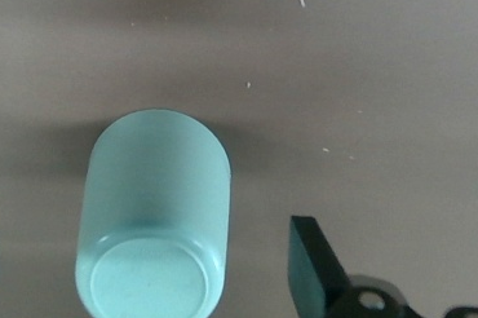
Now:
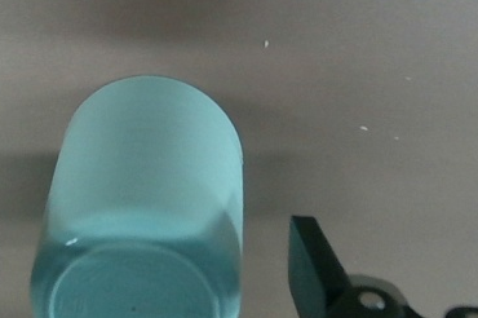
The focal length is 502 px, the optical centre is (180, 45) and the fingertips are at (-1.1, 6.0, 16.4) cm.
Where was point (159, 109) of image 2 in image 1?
[167, 139]
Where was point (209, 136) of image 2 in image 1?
[205, 159]
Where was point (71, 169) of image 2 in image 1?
[100, 188]
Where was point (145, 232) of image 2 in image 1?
[158, 232]
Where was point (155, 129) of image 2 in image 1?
[164, 157]
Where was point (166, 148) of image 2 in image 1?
[172, 171]
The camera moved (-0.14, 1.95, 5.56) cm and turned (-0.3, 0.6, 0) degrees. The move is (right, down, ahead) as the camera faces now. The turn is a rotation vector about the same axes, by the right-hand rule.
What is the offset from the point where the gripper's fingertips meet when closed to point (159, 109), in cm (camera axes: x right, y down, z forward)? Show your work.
In image 1: (167, 139)
Lens distortion: small
With the camera's turn undone = (167, 139) rotated by (0.3, -0.6, 0) degrees = (162, 136)
Parallax in y = 136 - 109 = 27 px
Pixels from centre = 136 - 45 = 91 px
Depth = (focal length * move down - pixels from centre * move ahead) / parallax = (502 * 1.95 - 91 * 5.56) / 27 = (978.9 - 505.96) / 27 = 472.94 / 27 = 17.5 cm
Right of the camera = (x - centre x) * depth / focal length = (159 - 180) * 17.5 / 502 = -0.7 cm
Down from the camera = (y - centre y) * depth / focal length = (109 - 45) * 17.5 / 502 = 2.2 cm
From the fingertips = (right, down, depth) - fingertips = (-0.7, 2.2, 17.5) - (-1.1, 6.0, 16.4) = (0.4, -3.8, 1.1) cm
Between the fingers? no
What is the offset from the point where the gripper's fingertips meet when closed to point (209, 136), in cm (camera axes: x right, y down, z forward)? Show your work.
In image 1: (205, 159)
Lens distortion: small
With the camera's turn undone = (205, 159) rotated by (0.3, -0.6, 0) degrees = (200, 156)
Parallax in y = 156 - 136 = 20 px
Pixels from centre = 156 - 45 = 111 px
Depth = (focal length * move down - pixels from centre * move ahead) / parallax = (502 * 1.95 - 111 * 5.56) / 20 = (978.9 - 617.16) / 20 = 361.74 / 20 = 18.1 cm
Right of the camera = (x - centre x) * depth / focal length = (209 - 180) * 18.1 / 502 = 1.0 cm
Down from the camera = (y - centre y) * depth / focal length = (136 - 45) * 18.1 / 502 = 3.3 cm
From the fingertips = (right, down, depth) - fingertips = (1.0, 3.3, 18.1) - (-1.1, 6.0, 16.4) = (2.1, -2.7, 1.7) cm
Between the fingers? no
